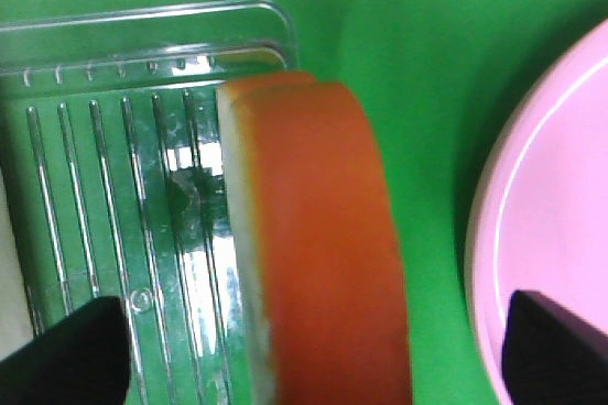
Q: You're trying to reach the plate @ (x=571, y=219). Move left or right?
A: The plate @ (x=571, y=219)? right.
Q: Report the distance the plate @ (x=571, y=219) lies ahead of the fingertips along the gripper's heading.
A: 9.1 cm.
